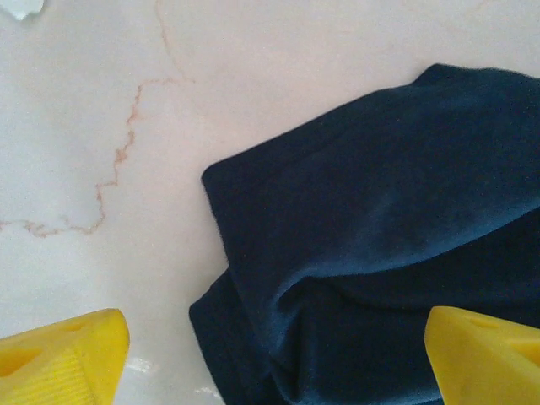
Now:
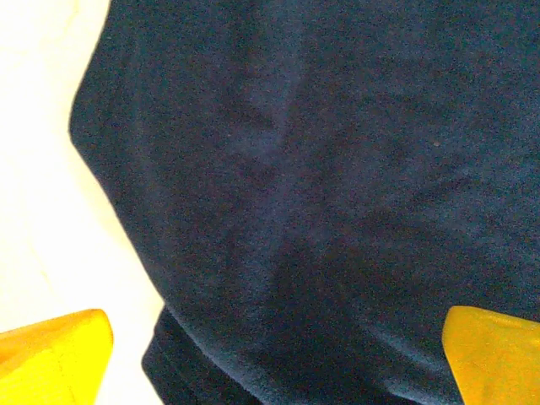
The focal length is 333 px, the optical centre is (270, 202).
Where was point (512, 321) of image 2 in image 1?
on the gripper
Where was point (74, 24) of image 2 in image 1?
out of view
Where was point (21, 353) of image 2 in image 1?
on the gripper
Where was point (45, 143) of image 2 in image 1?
out of view
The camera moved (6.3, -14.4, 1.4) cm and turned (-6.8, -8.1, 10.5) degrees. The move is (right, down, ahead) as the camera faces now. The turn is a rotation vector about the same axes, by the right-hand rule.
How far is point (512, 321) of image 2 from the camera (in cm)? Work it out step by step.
Same point in image 1: it moves with the camera, so can't triangulate
Estimated depth ≈ 7.9 cm
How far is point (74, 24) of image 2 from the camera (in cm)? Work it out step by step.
Same point in image 1: out of view, so can't triangulate
Estimated depth ≈ 16.7 cm
